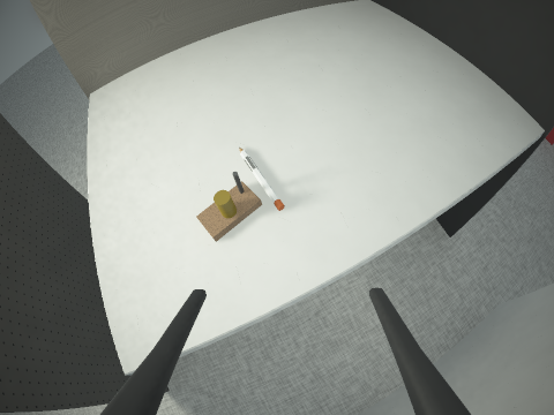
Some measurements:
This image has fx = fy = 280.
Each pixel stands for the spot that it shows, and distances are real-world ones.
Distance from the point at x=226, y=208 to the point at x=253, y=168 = 92 millimeters
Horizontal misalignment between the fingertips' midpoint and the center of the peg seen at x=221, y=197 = 179 millimeters
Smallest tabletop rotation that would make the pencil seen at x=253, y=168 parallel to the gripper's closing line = 59°
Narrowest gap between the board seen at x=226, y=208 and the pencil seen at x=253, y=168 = 13 millimeters
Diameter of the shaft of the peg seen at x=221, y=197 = 22 millimeters
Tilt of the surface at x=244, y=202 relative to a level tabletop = 1°
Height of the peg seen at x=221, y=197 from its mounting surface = 38 millimeters
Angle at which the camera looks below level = 61°
